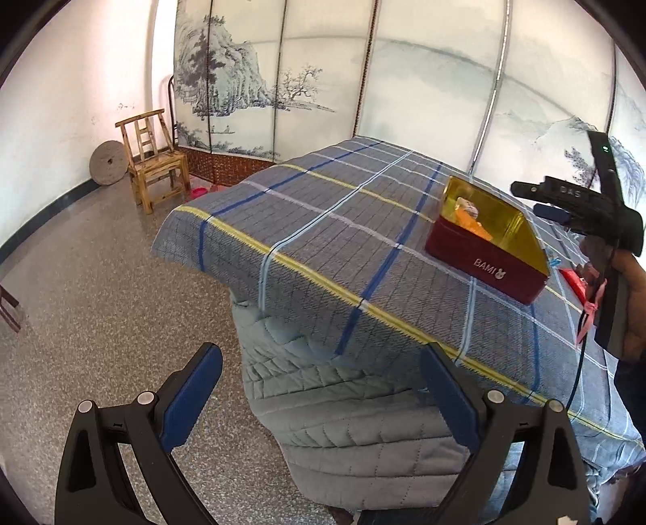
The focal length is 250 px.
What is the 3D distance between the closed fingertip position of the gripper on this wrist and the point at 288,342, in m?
0.231

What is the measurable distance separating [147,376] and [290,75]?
4.689 ft

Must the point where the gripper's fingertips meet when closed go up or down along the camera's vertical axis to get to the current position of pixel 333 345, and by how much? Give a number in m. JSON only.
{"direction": "down", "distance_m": 0.041}

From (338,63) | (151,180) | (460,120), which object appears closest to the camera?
(460,120)

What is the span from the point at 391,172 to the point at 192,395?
533 mm

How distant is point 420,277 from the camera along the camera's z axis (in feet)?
0.835

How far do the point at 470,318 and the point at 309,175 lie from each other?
0.345 m

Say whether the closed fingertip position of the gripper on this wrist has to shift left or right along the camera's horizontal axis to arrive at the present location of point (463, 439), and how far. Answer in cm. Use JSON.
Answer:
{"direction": "right", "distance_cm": 4.6}

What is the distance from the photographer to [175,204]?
148.9 cm

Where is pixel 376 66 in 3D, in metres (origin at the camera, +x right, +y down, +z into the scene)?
(0.212, -0.806, 0.693)

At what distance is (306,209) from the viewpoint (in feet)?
1.068

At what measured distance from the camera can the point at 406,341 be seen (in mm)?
208

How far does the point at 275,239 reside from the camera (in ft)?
0.874

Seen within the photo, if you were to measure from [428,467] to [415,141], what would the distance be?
0.994 m

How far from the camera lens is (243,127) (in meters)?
1.220

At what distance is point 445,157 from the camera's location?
797mm

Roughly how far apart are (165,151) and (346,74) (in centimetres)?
148.5

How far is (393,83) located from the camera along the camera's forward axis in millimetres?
713

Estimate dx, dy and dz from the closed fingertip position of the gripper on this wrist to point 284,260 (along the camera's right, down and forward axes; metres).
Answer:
(-0.036, -0.049, 0.115)

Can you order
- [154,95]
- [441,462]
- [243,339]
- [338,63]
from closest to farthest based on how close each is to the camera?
[441,462], [243,339], [338,63], [154,95]

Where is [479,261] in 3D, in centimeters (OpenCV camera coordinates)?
(18.9, -1.6, 25.4)

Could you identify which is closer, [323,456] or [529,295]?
[529,295]

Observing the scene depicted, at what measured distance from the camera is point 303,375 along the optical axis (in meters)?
0.456

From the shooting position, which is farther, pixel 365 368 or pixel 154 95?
pixel 154 95

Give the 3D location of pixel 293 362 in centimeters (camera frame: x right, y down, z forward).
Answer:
(-5.4, 16.9, 45.7)

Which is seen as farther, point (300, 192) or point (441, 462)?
point (300, 192)

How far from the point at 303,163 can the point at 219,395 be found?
0.719 meters
